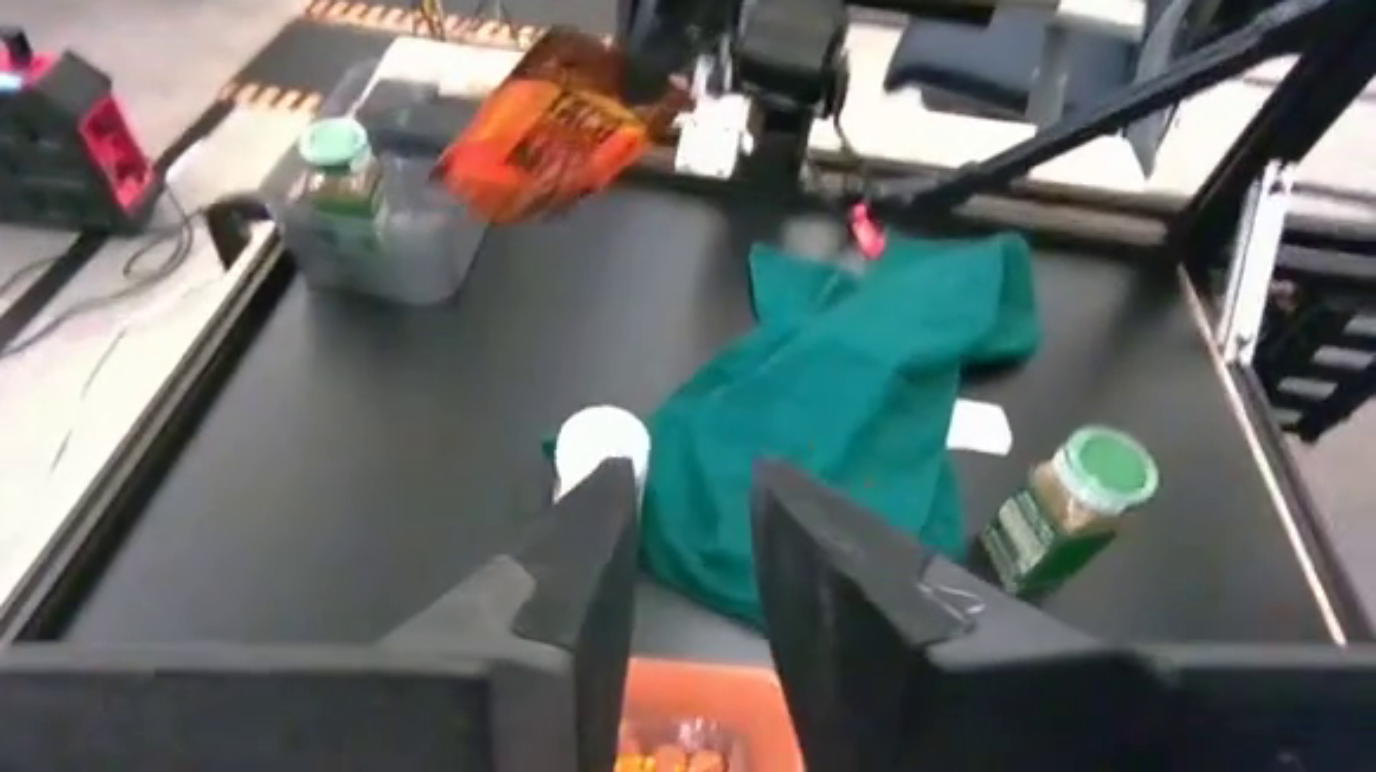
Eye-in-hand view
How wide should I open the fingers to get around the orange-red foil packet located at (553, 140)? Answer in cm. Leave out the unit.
8.5
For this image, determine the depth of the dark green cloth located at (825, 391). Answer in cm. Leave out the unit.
47.6
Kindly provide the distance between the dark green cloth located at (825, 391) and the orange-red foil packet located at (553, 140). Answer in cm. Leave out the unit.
24.6
